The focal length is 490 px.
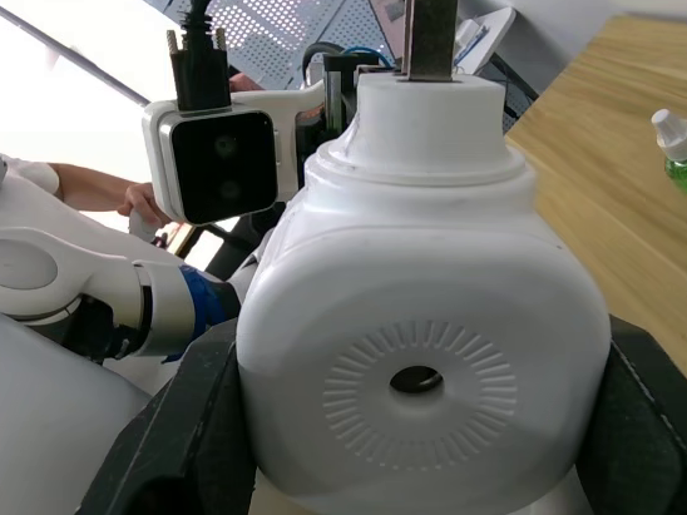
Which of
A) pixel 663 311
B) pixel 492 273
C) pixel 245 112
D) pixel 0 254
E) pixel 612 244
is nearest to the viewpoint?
pixel 492 273

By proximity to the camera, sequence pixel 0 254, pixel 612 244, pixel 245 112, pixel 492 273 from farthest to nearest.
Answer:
1. pixel 612 244
2. pixel 0 254
3. pixel 245 112
4. pixel 492 273

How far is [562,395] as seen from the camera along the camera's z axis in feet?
0.24

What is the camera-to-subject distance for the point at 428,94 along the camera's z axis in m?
0.07

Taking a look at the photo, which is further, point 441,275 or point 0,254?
point 0,254

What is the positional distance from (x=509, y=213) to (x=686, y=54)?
51.9 centimetres

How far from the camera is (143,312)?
0.31 m

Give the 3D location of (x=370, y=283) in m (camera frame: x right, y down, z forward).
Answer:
(0.004, 0.004, 0.066)

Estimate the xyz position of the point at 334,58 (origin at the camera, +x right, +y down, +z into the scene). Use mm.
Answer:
(-4, -78, 195)

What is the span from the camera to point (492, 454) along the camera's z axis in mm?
78

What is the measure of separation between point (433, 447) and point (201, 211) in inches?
5.67

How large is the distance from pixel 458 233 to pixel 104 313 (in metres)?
0.28

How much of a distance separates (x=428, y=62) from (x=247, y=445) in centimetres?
6.7

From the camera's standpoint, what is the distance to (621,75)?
0.52m

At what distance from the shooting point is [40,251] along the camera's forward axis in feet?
0.87

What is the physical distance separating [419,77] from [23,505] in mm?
229

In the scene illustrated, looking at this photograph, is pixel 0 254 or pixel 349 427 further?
pixel 0 254

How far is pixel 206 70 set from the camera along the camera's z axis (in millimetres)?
184

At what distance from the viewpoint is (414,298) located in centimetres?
6.7

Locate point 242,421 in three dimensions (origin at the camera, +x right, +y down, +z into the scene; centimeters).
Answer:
(-1.6, 2.7, 7.9)

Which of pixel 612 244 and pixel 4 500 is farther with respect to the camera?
pixel 612 244

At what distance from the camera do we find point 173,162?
0.18m

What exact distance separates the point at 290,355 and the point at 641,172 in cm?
46.5
